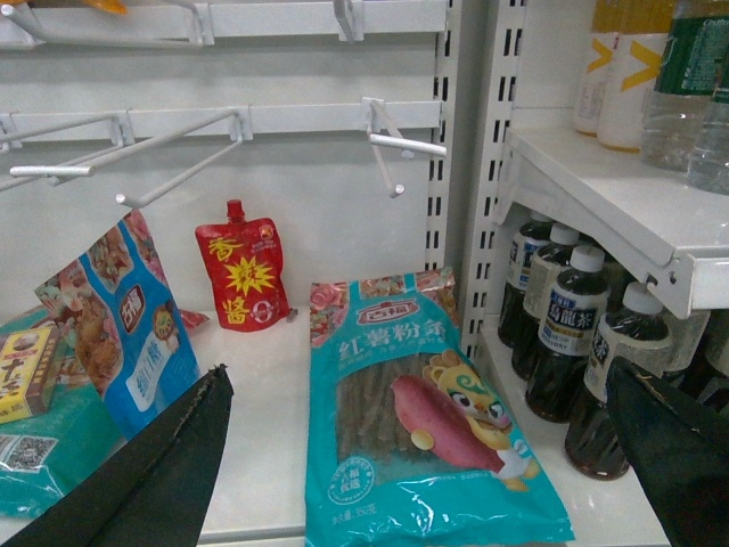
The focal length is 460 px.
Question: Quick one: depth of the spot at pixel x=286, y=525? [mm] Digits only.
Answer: 368

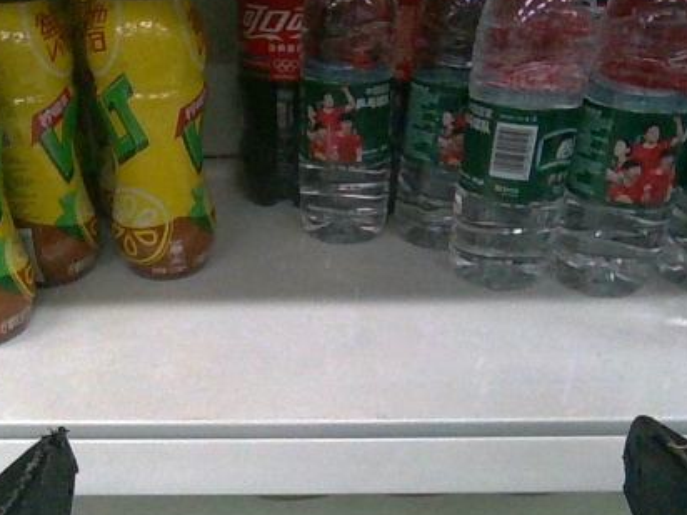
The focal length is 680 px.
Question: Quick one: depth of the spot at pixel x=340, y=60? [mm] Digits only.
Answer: 429

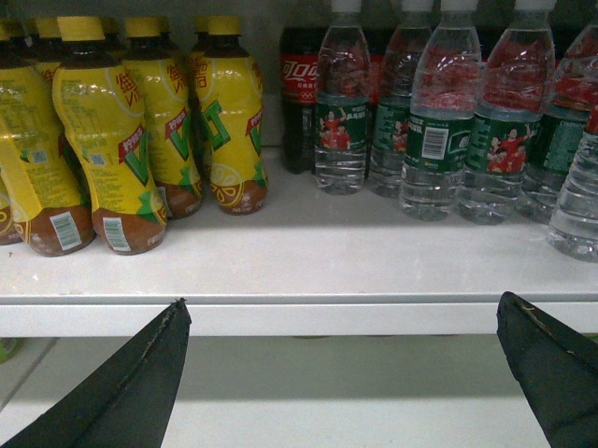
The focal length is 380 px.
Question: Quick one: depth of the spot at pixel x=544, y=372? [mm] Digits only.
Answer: 84

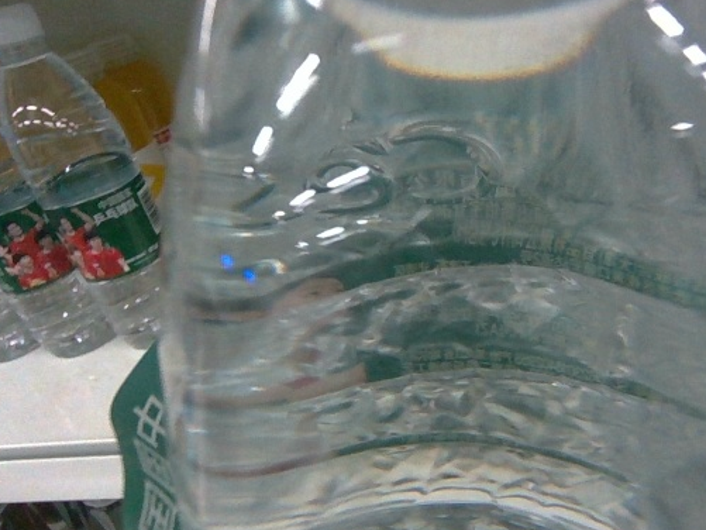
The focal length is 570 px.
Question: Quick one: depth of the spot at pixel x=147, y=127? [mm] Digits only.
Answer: 502

